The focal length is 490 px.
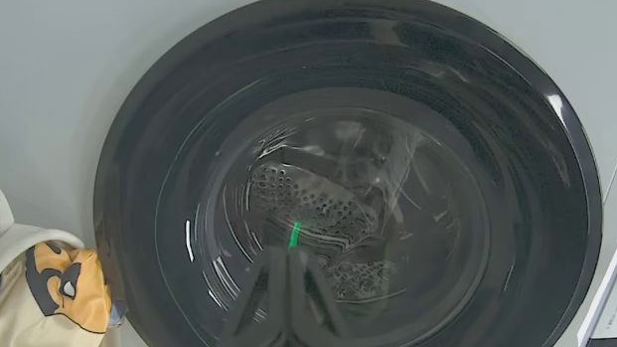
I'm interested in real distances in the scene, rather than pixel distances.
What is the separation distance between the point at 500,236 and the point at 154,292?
14.18 inches

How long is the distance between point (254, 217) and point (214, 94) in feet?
0.540

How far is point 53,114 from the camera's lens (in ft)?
1.574

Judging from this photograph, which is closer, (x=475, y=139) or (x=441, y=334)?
(x=475, y=139)

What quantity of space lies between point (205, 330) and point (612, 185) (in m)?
0.434

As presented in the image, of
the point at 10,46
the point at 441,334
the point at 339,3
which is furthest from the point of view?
the point at 441,334

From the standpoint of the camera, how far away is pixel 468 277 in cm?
52.6

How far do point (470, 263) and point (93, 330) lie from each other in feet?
1.319

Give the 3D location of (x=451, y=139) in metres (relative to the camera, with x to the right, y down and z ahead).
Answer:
(0.130, -0.030, 0.453)

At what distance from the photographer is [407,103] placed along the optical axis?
1.464ft

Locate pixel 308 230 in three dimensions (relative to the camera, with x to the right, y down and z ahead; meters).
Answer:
(0.000, 0.064, 0.547)

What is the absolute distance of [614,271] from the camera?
1.595 ft

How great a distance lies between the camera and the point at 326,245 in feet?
1.808

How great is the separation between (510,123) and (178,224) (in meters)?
0.324

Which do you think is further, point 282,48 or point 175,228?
point 175,228

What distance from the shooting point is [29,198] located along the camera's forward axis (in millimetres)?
524

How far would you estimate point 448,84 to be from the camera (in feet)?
1.365

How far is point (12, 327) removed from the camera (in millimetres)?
404

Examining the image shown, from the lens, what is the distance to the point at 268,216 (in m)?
0.547

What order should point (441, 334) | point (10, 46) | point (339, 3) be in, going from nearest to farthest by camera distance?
point (339, 3) → point (10, 46) → point (441, 334)

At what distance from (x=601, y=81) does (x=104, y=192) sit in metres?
0.453

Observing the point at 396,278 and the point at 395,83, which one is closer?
the point at 395,83

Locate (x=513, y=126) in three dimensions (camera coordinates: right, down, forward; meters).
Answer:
(0.171, -0.039, 0.416)
